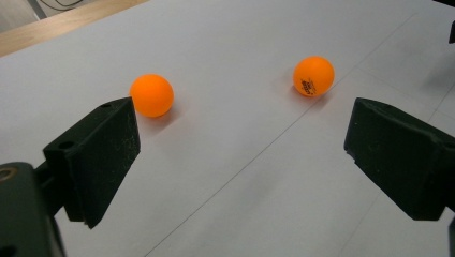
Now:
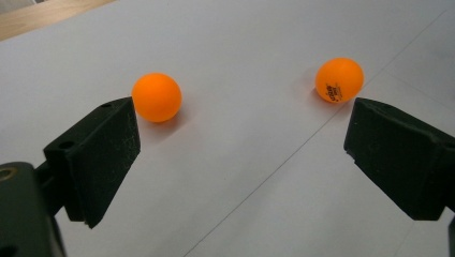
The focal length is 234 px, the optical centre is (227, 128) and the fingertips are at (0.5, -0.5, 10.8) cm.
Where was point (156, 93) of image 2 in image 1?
[151, 92]
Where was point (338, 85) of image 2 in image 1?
[311, 79]
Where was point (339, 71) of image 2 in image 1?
[312, 67]
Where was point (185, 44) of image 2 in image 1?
[177, 49]
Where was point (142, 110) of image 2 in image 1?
[138, 106]
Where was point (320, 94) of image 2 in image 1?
[297, 89]
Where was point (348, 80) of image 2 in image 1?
[320, 75]
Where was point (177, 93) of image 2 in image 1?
[170, 91]
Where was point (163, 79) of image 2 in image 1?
[157, 79]
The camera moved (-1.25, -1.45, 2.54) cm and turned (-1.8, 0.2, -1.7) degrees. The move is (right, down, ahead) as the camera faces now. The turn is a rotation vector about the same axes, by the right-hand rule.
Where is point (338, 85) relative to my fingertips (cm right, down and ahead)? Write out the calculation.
Match in image 1: (311, 79)
Lens distortion: small
Corrected for the turn = (311, 79) rotated by (1.8, -0.2, 1.7) degrees = (312, 74)
Disparity in x = 312 - 338 = -26 px
Pixels from centre = 312 - 227 = 85 px
Depth = (focal length * move right - pixels from centre * move ahead) / disparity = (234 * (-1.25) - 85 * 2.54) / (-26) = (-292.5 - 215.9) / (-26) = -508.4 / (-26) = 19.6 cm
Right of the camera = (x - centre x) * depth / focal length = (338 - 227) * 19.6 / 234 = 9.3 cm
Down from the camera = (y - centre y) * depth / focal length = (85 - 128) * 19.6 / 234 = -3.6 cm
From the fingertips = (right, down, depth) - fingertips = (9.3, -3.6, 19.6) - (0.5, -0.5, 10.8) = (8.8, -3.1, 8.8) cm
Would the fingertips close on that exact spot? no
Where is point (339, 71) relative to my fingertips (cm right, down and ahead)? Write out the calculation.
Match in image 1: (312, 67)
Lens distortion: small
Corrected for the turn = (312, 67) rotated by (1.8, -0.2, 1.7) degrees = (314, 62)
Disparity in x = 314 - 339 = -25 px
Pixels from centre = 314 - 227 = 87 px
Depth = (focal length * move right - pixels from centre * move ahead) / disparity = (234 * (-1.25) - 87 * 2.54) / (-25) = (-292.5 - 220.98) / (-25) = -513.48 / (-25) = 20.5 cm
Right of the camera = (x - centre x) * depth / focal length = (339 - 227) * 20.5 / 234 = 9.8 cm
Down from the camera = (y - centre y) * depth / focal length = (71 - 128) * 20.5 / 234 = -5.0 cm
From the fingertips = (right, down, depth) - fingertips = (9.8, -5.0, 20.5) - (0.5, -0.5, 10.8) = (9.3, -4.5, 9.7) cm
Would the fingertips close on that exact spot? no
